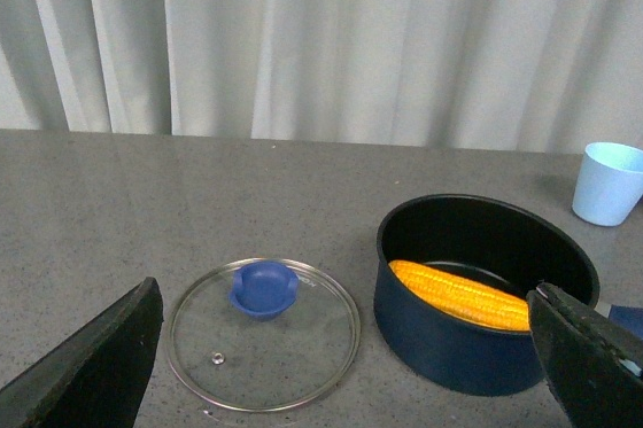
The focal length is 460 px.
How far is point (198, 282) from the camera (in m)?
0.444
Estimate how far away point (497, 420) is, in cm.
33.6
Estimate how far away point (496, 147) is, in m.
0.726
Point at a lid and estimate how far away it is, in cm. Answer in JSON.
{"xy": [263, 336], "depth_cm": 39.7}
